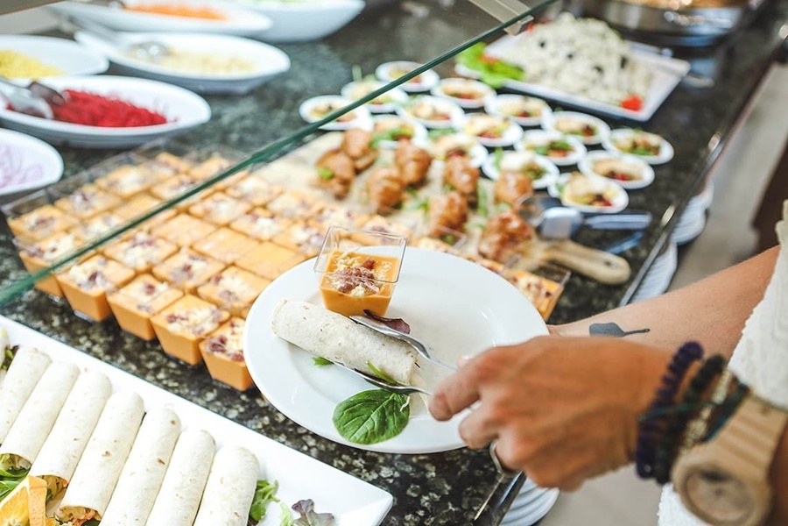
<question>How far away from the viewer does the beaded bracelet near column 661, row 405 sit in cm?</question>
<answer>61.9</answer>
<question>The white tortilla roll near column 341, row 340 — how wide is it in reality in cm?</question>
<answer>3.5</answer>
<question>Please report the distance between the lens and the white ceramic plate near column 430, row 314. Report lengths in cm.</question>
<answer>88.9</answer>
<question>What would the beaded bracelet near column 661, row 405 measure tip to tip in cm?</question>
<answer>8.4</answer>
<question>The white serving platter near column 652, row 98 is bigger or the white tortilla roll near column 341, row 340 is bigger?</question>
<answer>white serving platter</answer>
